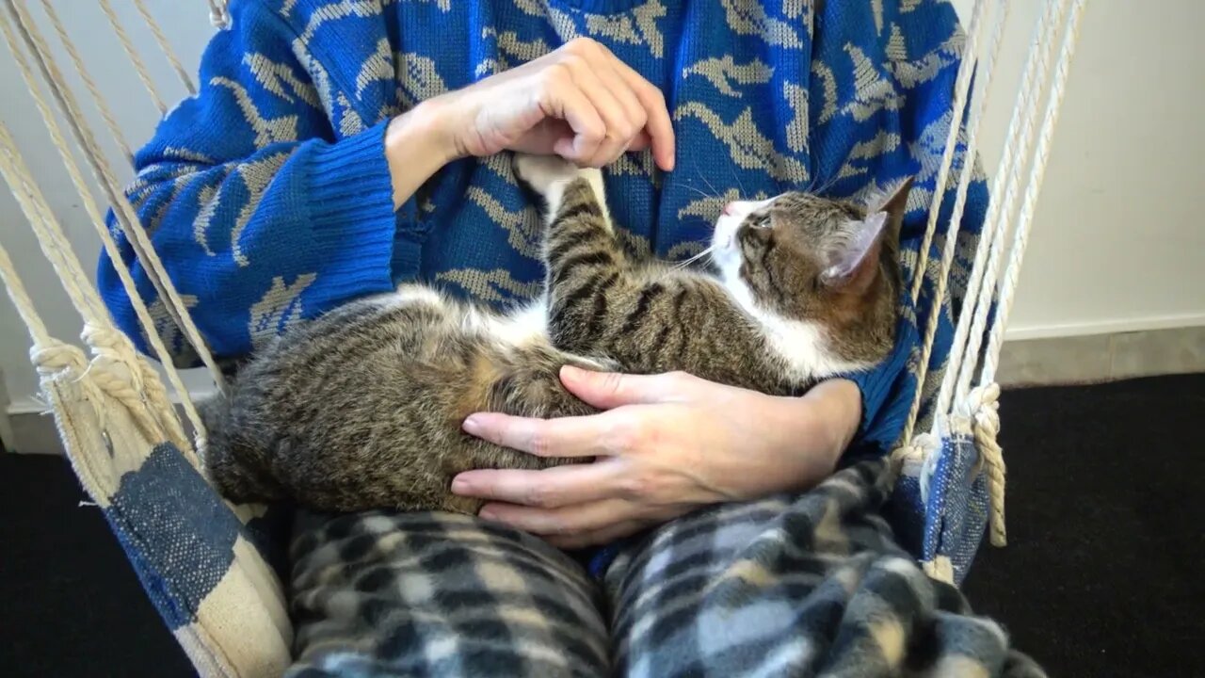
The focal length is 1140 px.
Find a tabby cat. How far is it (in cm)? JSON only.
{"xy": [588, 315], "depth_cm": 55.8}
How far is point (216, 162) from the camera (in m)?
0.53
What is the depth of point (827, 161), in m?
0.58
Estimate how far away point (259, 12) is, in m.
0.54
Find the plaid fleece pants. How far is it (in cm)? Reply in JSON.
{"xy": [645, 600], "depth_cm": 45.2}
